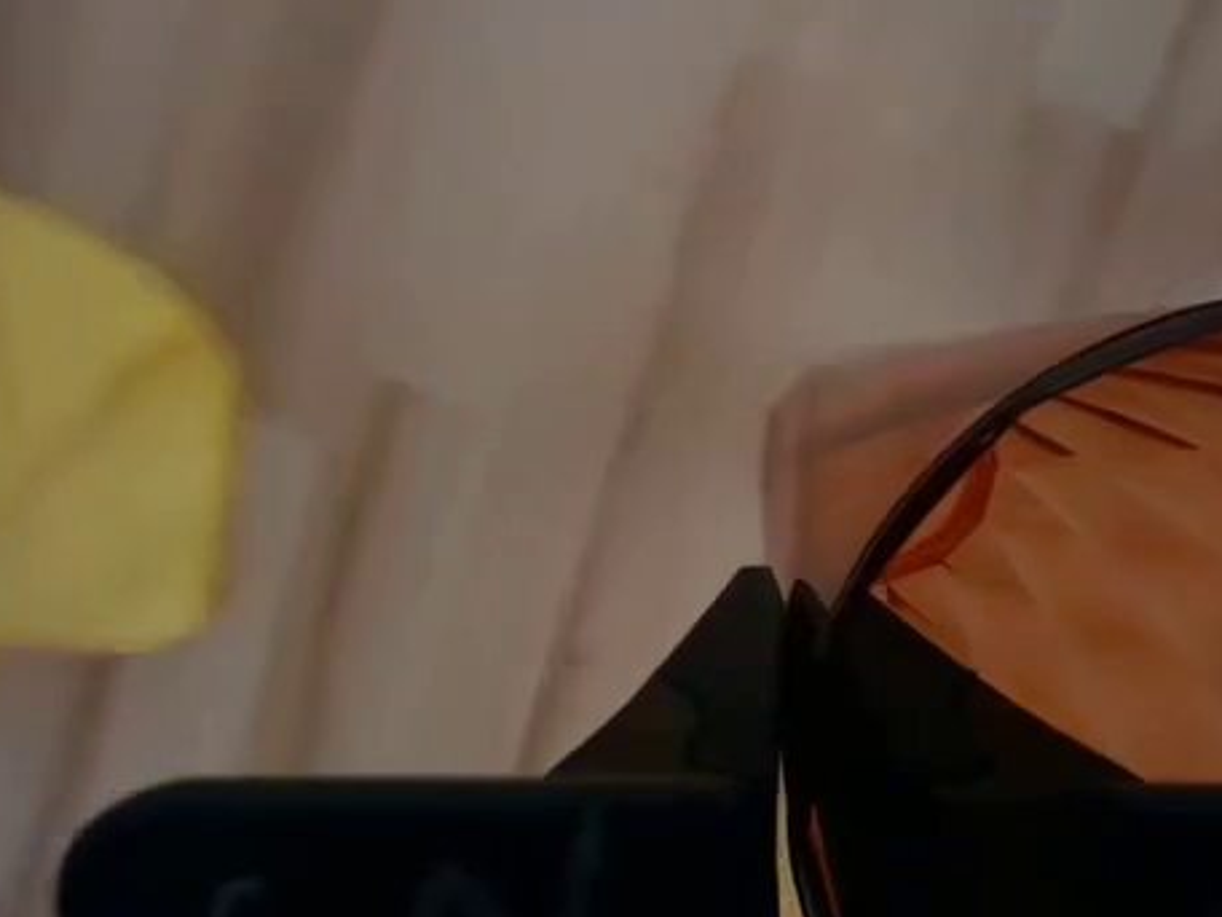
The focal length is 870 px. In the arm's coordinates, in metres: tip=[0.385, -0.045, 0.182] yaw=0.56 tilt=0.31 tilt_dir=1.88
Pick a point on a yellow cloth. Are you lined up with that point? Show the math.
Yellow cloth: at (46, 363)
Spot straight below the gripper: (709, 500)
Gap right in the picture ≈ -0.199 m
Gap up in the picture ≈ 0.044 m
Picture right, in the arm's axes = (cos(yaw), sin(yaw)) = (cos(0.56), sin(0.56)) = (0.847, 0.531)
Picture up, in the arm's axes = (-sin(yaw), cos(yaw)) = (-0.531, 0.847)
Move = gap right * picture right + gap up * picture up = -0.199 * (0.847, 0.531) + 0.044 * (-0.531, 0.847) = (-0.192, -0.068) m
Goal = tip + move = (0.385, -0.045) + (-0.192, -0.068) = (0.193, -0.113) m
Length of the move = sqrt((-0.192)^2 + (-0.068)^2) = 0.204 m
Lined up (within 0.02 m)? 0.204 >= 0.02, so no
